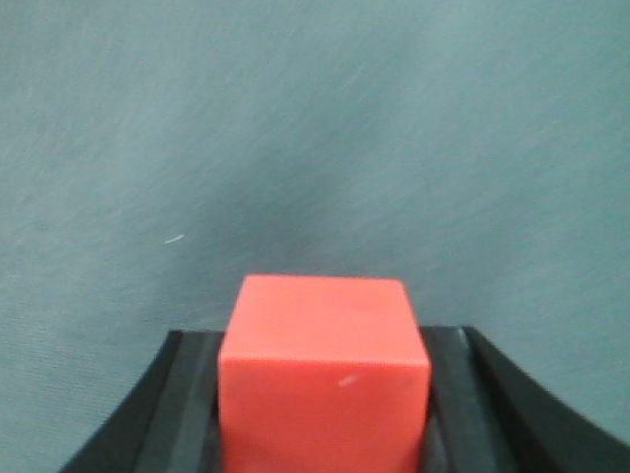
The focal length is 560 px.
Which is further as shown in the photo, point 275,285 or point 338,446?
point 275,285

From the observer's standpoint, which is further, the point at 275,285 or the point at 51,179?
the point at 51,179

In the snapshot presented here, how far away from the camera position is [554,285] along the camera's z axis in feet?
0.78

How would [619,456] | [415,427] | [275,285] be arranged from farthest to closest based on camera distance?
1. [275,285]
2. [415,427]
3. [619,456]

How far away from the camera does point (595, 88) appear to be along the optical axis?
258 mm

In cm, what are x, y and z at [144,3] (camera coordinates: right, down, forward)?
(-8.1, -11.0, 26.3)

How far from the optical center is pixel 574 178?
0.25 metres

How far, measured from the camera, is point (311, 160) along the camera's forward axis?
0.25 m

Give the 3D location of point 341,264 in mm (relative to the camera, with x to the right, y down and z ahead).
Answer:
(11, 12, 236)

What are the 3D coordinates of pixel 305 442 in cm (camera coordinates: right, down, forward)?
(-0.2, 3.4, 9.5)

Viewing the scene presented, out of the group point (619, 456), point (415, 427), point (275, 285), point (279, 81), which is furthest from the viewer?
point (279, 81)

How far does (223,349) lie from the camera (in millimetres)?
93

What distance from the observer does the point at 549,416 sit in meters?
0.08

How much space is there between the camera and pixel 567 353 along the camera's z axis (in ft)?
0.75

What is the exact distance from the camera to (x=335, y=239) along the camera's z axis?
239 mm

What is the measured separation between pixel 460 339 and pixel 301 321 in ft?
0.10

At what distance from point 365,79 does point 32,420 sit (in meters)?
0.20

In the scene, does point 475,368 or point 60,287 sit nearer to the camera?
point 475,368

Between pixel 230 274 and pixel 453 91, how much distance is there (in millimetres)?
130

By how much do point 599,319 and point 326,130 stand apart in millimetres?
139

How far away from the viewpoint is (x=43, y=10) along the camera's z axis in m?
0.26

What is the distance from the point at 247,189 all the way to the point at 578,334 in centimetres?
14.9

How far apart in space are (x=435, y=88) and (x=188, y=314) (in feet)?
0.49
